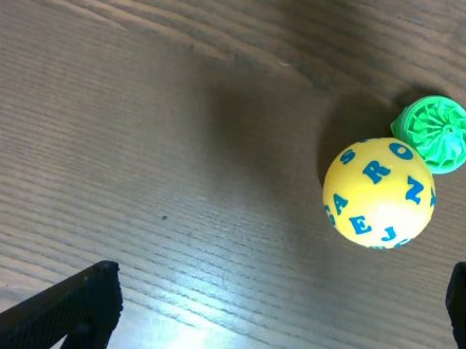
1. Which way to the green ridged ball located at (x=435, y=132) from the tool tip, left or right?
right
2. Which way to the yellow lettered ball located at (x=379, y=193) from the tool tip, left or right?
right
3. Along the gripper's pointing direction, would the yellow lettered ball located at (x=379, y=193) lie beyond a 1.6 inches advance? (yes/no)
yes
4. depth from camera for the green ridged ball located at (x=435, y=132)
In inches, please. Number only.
8.6
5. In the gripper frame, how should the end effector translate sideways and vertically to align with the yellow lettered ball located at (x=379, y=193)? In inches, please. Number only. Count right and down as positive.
[2.1, 0.9]
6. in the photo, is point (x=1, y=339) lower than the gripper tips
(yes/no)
yes
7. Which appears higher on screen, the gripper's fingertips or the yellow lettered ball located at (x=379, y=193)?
the yellow lettered ball located at (x=379, y=193)
